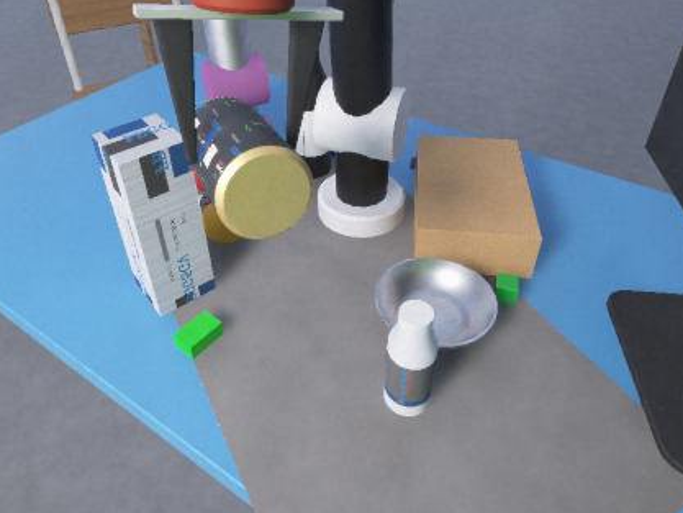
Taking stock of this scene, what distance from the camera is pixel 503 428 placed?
55.4cm

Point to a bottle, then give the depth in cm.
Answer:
(411, 359), 50.5 cm

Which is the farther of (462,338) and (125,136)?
(462,338)

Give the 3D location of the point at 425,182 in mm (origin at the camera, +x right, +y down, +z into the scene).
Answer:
(108, -97, 735)

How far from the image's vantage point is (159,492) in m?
1.35

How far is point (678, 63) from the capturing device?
670 mm

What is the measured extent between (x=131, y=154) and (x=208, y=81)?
337 millimetres

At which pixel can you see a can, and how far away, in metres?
(249, 169), 0.345 metres

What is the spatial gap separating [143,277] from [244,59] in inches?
14.76

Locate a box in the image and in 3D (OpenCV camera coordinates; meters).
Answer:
(156, 210), at (-0.188, -0.047, 0.567)

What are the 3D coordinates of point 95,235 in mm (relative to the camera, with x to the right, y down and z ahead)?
(-334, -30, 761)

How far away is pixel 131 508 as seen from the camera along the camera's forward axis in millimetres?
1319

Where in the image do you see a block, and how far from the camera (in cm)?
[199,335], 61.0 cm

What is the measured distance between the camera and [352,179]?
2.361 feet

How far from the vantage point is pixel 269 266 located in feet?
2.34

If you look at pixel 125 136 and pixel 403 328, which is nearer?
pixel 403 328

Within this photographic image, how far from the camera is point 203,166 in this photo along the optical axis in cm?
37.5

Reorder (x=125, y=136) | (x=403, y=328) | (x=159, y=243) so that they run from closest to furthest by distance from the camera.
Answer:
(x=403, y=328)
(x=125, y=136)
(x=159, y=243)

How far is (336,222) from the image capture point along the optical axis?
0.75m

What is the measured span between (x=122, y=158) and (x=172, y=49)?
0.679ft

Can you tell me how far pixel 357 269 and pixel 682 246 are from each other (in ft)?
1.38
